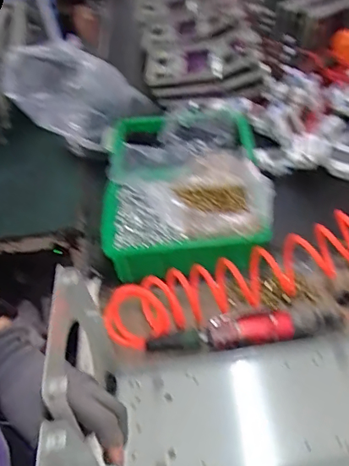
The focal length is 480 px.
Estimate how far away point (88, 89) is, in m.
0.828
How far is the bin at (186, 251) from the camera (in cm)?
80.0
